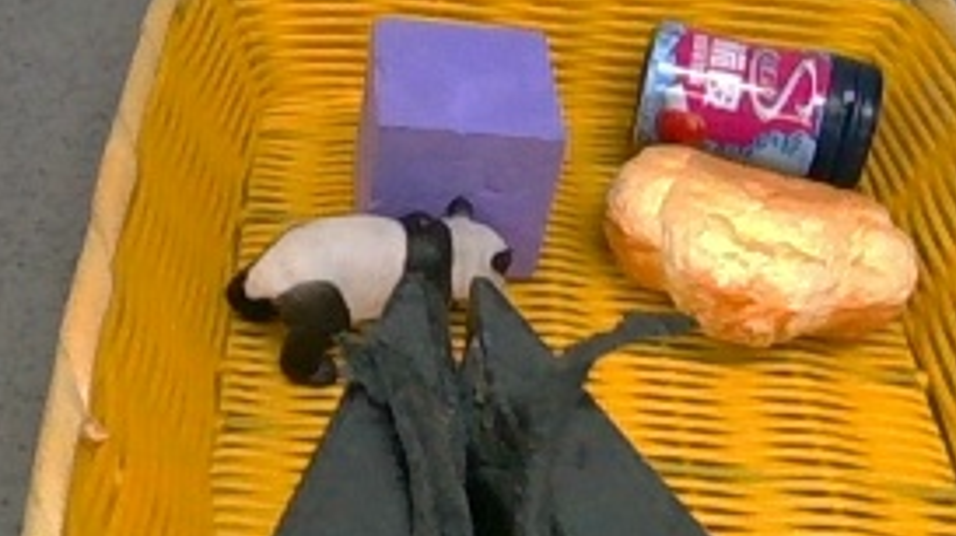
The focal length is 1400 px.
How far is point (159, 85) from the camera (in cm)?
45.4
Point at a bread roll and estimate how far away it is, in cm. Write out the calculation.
Pixel: (768, 257)
Edges: (607, 218), (909, 297)
Apparent size = √((909 - 607)² + (297 - 218)²) = 312 px
Real size ≈ 9.3 cm
Distance from the camera = focal length × real size / apparent size = 1400 × 9.3 / 312 = 41.7 cm
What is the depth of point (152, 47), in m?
0.46
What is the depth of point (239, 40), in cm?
52.6
